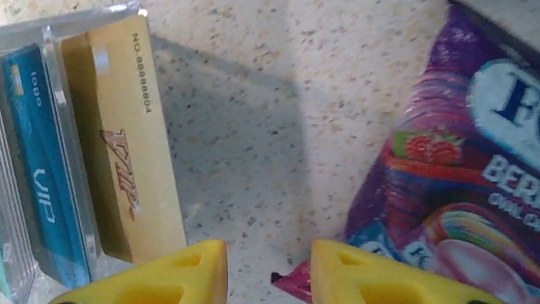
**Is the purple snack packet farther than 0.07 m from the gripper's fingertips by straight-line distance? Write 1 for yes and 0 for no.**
1

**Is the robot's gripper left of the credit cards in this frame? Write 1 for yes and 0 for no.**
0

